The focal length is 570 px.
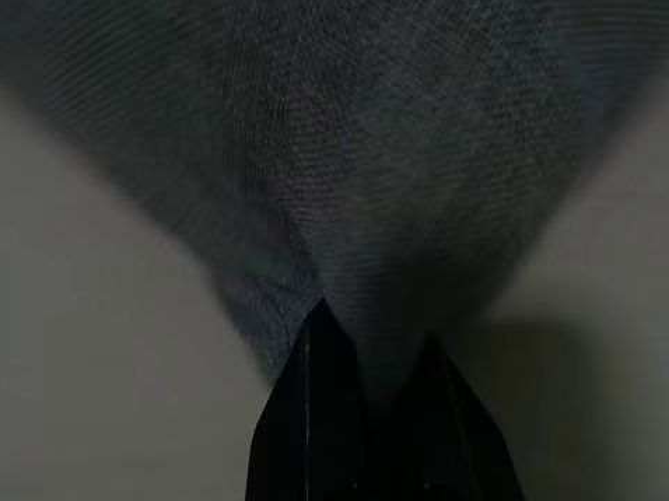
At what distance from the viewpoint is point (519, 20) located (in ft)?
0.20

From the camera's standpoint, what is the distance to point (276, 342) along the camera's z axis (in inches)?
3.61

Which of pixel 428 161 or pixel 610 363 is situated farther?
pixel 610 363

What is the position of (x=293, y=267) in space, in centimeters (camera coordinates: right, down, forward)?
(-0.6, 0.3, 8.4)

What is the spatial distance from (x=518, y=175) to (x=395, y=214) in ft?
0.05

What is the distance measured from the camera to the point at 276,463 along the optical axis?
2.61 inches

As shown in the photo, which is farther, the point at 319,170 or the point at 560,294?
the point at 560,294

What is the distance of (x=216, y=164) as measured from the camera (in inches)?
3.10

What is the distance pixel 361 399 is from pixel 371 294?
14mm

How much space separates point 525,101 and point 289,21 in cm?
2.9

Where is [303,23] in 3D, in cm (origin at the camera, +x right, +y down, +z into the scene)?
(-0.4, -2.6, 6.4)

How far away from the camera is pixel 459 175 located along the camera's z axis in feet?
0.22

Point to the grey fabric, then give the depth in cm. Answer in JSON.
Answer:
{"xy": [340, 160], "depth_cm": 6.9}

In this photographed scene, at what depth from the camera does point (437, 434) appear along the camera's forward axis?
0.07 metres

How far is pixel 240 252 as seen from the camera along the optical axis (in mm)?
89

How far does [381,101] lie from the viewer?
0.07 m
